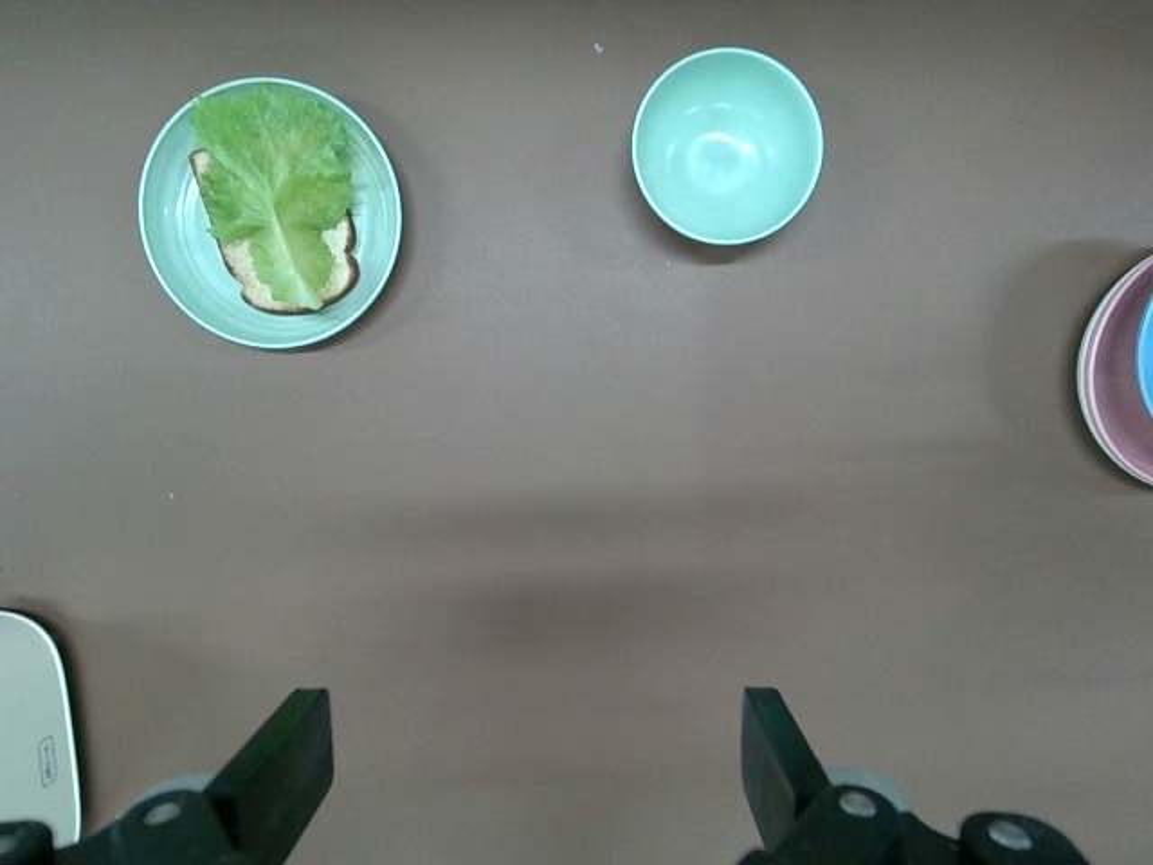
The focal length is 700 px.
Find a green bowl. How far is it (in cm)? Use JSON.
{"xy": [726, 130], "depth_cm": 53.3}
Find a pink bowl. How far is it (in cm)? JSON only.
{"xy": [1119, 418], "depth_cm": 53.8}
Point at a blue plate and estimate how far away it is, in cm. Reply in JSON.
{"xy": [182, 251], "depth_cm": 54.0}
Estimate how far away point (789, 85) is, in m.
0.501
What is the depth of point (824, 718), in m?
0.583
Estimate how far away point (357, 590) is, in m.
0.578
